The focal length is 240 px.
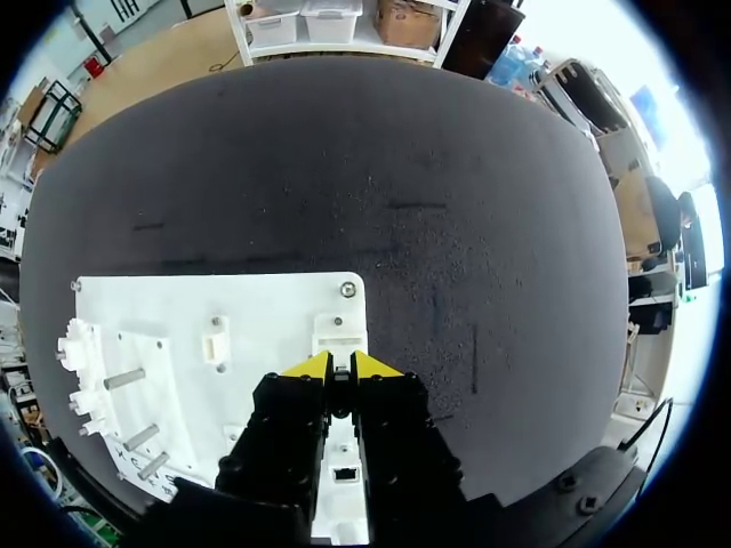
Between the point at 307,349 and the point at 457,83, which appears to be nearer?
the point at 307,349

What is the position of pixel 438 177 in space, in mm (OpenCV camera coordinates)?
(66, -68, 168)

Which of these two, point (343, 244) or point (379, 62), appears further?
point (379, 62)

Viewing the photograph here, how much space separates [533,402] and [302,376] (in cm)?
22.4

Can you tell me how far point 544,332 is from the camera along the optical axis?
162mm

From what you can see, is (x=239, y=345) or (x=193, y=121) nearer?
(x=239, y=345)

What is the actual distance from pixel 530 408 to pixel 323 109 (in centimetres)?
32.9

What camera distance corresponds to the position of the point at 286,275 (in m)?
0.143

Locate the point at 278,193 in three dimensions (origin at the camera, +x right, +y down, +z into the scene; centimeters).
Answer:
(-5.1, -5.1, 15.6)

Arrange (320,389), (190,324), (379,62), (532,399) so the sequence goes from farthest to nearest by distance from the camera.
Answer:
(379,62), (532,399), (190,324), (320,389)

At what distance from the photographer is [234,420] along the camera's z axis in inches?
4.98

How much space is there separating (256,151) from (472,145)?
18.2 centimetres

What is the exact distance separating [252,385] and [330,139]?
0.594 ft

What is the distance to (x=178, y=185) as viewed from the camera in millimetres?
150

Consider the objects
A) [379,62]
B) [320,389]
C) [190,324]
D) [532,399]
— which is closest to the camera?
[320,389]

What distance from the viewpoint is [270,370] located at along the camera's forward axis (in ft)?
0.440

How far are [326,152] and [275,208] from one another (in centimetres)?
5.6

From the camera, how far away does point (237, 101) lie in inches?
6.45

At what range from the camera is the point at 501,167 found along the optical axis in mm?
177

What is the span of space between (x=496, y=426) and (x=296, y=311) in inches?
7.71

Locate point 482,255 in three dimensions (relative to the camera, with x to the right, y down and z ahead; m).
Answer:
(0.099, -0.009, 0.164)

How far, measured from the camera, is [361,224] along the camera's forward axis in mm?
159

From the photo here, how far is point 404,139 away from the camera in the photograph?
170mm
